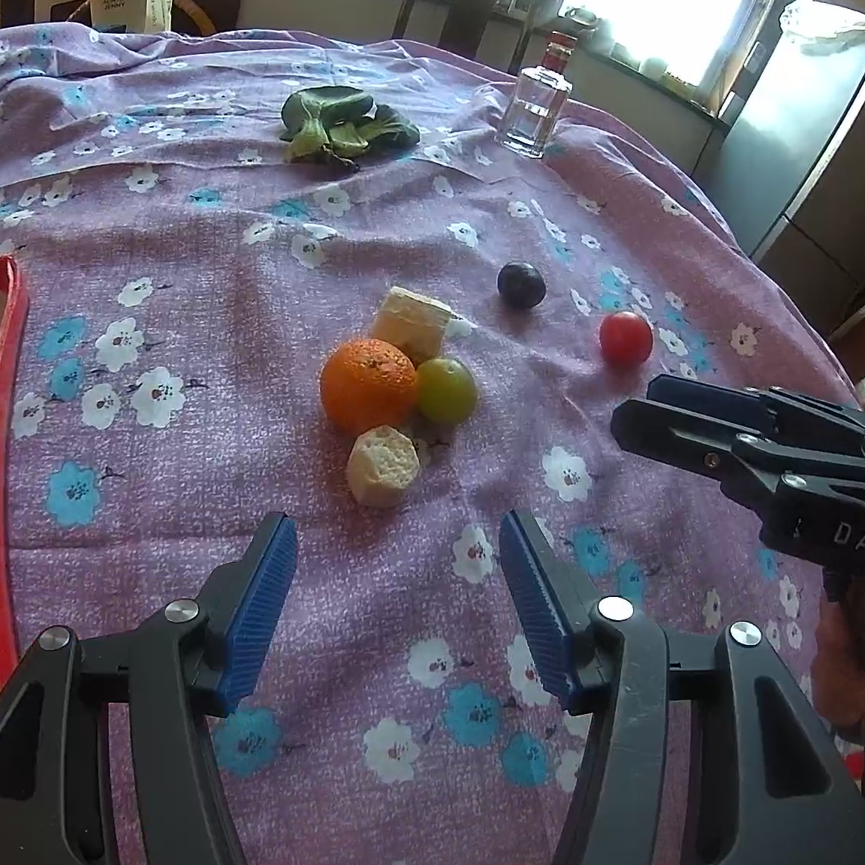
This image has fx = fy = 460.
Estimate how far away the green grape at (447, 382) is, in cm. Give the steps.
Physical span ~ 2.7 cm
Edge pixels: (447, 358), (447, 425)
Span in the image = 425 - 358 = 67 px
Distance = focal length * physical span / span in the image = 460 * 2.7 / 67 = 18.5 cm
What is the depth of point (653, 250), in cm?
33.9
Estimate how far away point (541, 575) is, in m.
0.09
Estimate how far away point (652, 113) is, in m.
1.24
